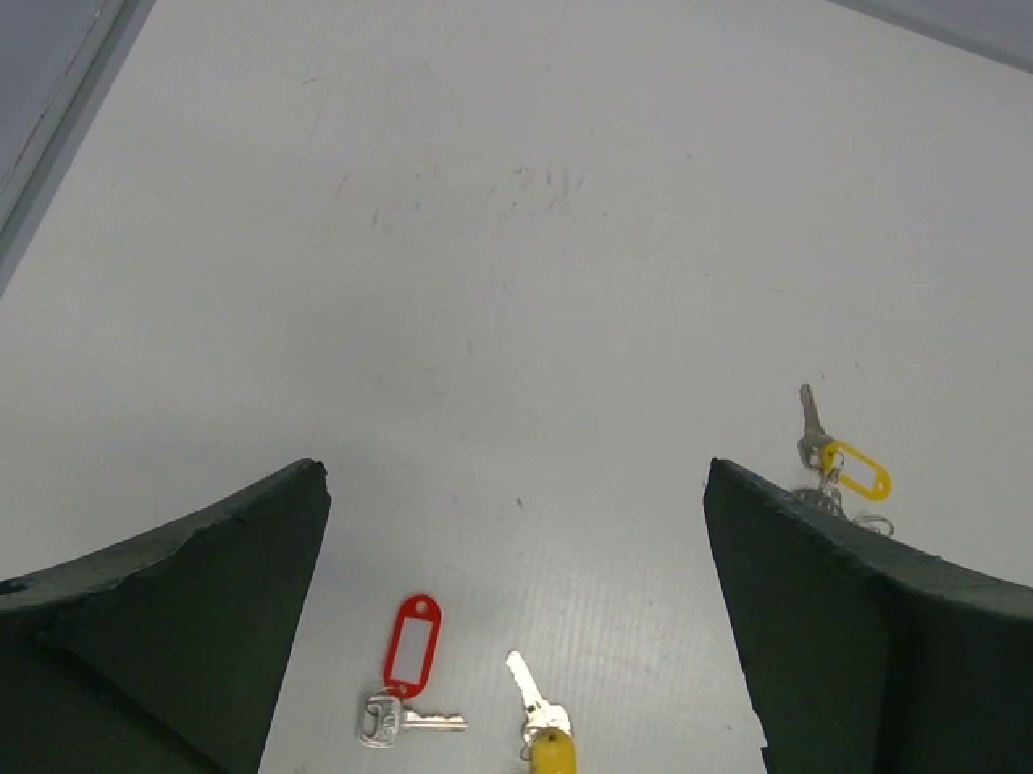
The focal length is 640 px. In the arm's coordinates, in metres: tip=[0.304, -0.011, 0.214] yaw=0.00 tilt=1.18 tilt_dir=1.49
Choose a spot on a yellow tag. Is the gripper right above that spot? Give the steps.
Yellow tag: pixel (862, 474)
Spot straight below the gripper: (449, 532)
Offset right in the image ≈ 0.249 m
Offset up in the image ≈ 0.039 m
Image right, in the arm's axes = (cos(yaw), sin(yaw)) = (cos(0.00), sin(0.00)) = (1.000, 0.000)
Image up, in the arm's axes = (-sin(yaw), cos(yaw)) = (0.000, 1.000)
Move = offset right * image right + offset up * image up = 0.249 * (1.000, 0.000) + 0.039 * (0.000, 1.000) = (0.249, 0.039) m
Target = tip + move = (0.304, -0.011) + (0.249, 0.039) = (0.553, 0.028) m
Length of the move = sqrt(0.249^2 + 0.039^2) = 0.252 m
Lined up (within 0.02 m)? 0.252 >= 0.02, so no
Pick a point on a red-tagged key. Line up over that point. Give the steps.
Red-tagged key: pixel (417, 624)
Spot straight below the gripper: (449, 532)
Offset right in the image ≈ -0.015 m
Offset up in the image ≈ -0.046 m
Image right, in the arm's axes = (cos(yaw), sin(yaw)) = (cos(0.00), sin(0.00)) = (1.000, 0.000)
Image up, in the arm's axes = (-sin(yaw), cos(yaw)) = (0.000, 1.000)
Move = offset right * image right + offset up * image up = -0.015 * (1.000, 0.000) + (-0.046) * (0.000, 1.000) = (-0.015, -0.046) m
Target = tip + move = (0.304, -0.011) + (-0.015, -0.046) = (0.289, -0.057) m
Length of the move = sqrt((-0.015)^2 + (-0.046)^2) = 0.048 m
Lined up already (within 0.02 m)? 0.048 >= 0.02, so no
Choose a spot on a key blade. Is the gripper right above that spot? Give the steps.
Key blade: pixel (533, 697)
Spot straight below the gripper: (449, 532)
Offset right in the image ≈ 0.045 m
Offset up in the image ≈ -0.081 m
Image right, in the arm's axes = (cos(yaw), sin(yaw)) = (cos(0.00), sin(0.00)) = (1.000, 0.000)
Image up, in the arm's axes = (-sin(yaw), cos(yaw)) = (0.000, 1.000)
Move = offset right * image right + offset up * image up = 0.045 * (1.000, 0.000) + (-0.081) * (0.000, 1.000) = (0.045, -0.081) m
Target = tip + move = (0.304, -0.011) + (0.045, -0.081) = (0.349, -0.092) m
Length of the move = sqrt(0.045^2 + (-0.081)^2) = 0.093 m
Lined up (within 0.02 m)? 0.093 >= 0.02, so no
